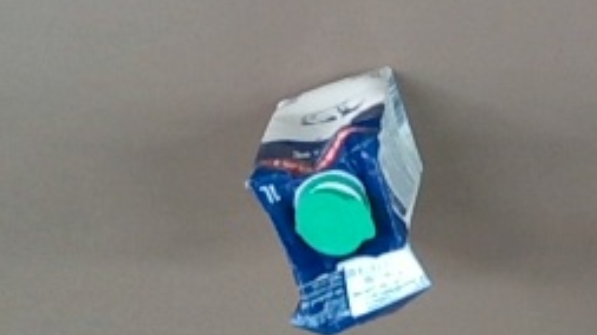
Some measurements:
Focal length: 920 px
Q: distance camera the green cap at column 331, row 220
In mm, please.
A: It's roughly 381 mm from the lens.
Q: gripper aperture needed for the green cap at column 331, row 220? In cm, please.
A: Looks like 3.2 cm.
